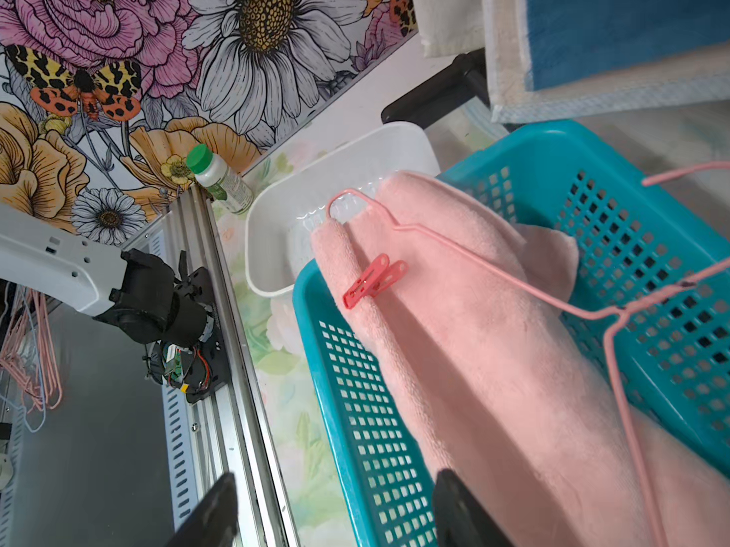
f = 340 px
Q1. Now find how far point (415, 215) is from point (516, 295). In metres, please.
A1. Roughly 0.095 meters.

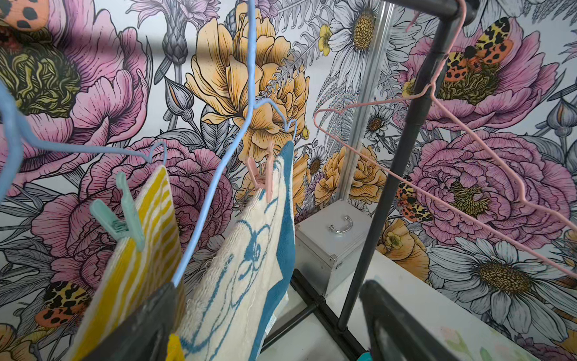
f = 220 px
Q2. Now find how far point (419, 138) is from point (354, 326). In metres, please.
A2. Roughly 0.564 meters.

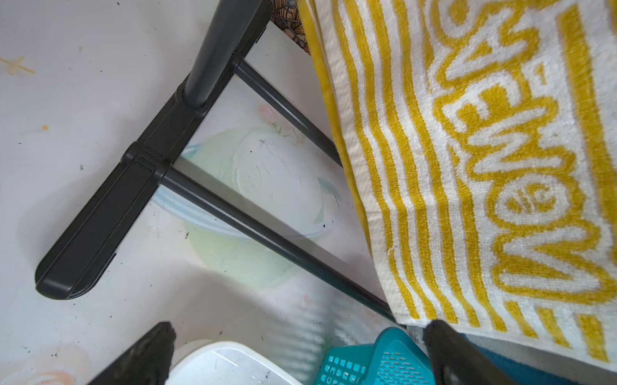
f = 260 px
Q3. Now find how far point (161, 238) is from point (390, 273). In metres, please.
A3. Roughly 0.220 meters.

